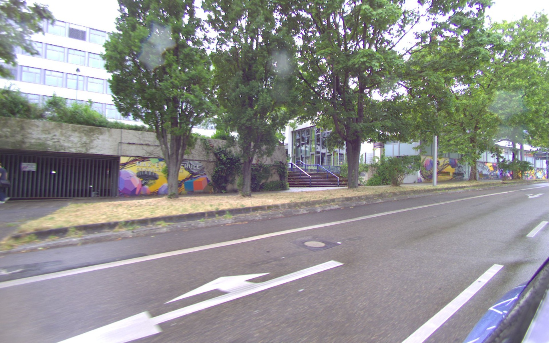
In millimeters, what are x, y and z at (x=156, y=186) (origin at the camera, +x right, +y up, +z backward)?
(-7049, -1110, -17553)

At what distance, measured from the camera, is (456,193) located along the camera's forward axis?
18409mm

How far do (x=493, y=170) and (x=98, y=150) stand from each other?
158 ft

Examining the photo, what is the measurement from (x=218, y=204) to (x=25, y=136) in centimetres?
1187

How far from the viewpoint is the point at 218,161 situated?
1964 centimetres

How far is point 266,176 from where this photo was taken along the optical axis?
21.6 meters

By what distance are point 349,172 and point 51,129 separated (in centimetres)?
1690

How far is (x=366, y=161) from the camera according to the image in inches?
1411

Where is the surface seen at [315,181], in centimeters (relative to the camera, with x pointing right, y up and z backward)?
(440, -122, -2810)

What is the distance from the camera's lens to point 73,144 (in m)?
15.4

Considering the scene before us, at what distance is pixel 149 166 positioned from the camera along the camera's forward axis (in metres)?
17.4

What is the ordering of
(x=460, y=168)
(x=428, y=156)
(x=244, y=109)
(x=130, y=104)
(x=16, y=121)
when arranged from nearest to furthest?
(x=244, y=109)
(x=130, y=104)
(x=16, y=121)
(x=428, y=156)
(x=460, y=168)

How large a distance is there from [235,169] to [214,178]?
1702 mm

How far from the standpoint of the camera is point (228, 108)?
12.6 metres

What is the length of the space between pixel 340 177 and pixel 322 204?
57.3 ft

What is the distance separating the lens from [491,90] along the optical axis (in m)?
22.3

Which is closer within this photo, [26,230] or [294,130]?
[26,230]

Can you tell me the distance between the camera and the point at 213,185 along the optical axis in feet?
63.8

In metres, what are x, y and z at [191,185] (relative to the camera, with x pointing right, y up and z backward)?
(-5.23, -1.06, -18.69)

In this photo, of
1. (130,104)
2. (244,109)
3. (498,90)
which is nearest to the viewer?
(244,109)

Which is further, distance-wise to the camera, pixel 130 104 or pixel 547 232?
pixel 130 104

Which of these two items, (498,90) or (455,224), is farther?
(498,90)

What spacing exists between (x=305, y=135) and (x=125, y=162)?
113 feet
